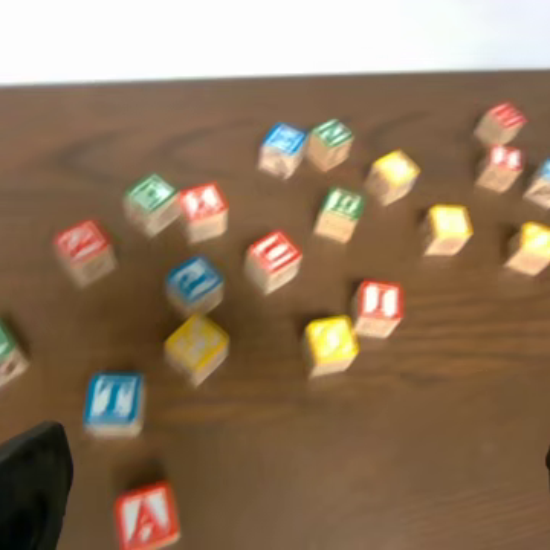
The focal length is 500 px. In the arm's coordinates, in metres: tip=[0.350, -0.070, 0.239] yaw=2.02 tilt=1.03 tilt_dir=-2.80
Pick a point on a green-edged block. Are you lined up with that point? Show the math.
Green-edged block: pixel (335, 135)
Where the gripper would land if it went straight down: (233, 545)
Offset right in the picture ≈ 0.062 m
Offset up in the picture ≈ 0.330 m
Picture right, in the arm's axes = (cos(yaw), sin(yaw)) = (cos(2.02), sin(2.02)) = (-0.434, 0.901)
Picture up, in the arm's axes = (-sin(yaw), cos(yaw)) = (-0.901, -0.434)
Move = offset right × picture right + offset up × picture up = 0.062 × (-0.434, 0.901) + 0.330 × (-0.901, -0.434) = (-0.324, -0.087) m
Goal = tip + move = (0.350, -0.070) + (-0.324, -0.087) = (0.026, -0.157) m
Length of the move = √((-0.324)² + (-0.087)²) = 0.335 m
Lined up (within 0.02 m)? 0.335 ≥ 0.02, so no
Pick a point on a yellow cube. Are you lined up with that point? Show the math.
Yellow cube: pixel (330, 338)
Where the gripper would land if it went straight down: (233, 545)
Offset right in the picture ≈ 0.055 m
Offset up in the picture ≈ 0.128 m
Picture right, in the arm's axes = (cos(yaw), sin(yaw)) = (cos(2.02), sin(2.02)) = (-0.434, 0.901)
Picture up, in the arm's axes = (-sin(yaw), cos(yaw)) = (-0.901, -0.434)
Move = offset right × picture right + offset up × picture up = 0.055 × (-0.434, 0.901) + 0.128 × (-0.901, -0.434) = (-0.139, -0.006) m
Goal = tip + move = (0.350, -0.070) + (-0.139, -0.006) = (0.211, -0.076) m
Length of the move = √((-0.139)² + (-0.006)²) = 0.139 m
Lined up (within 0.02 m)? 0.139 ≥ 0.02, so no
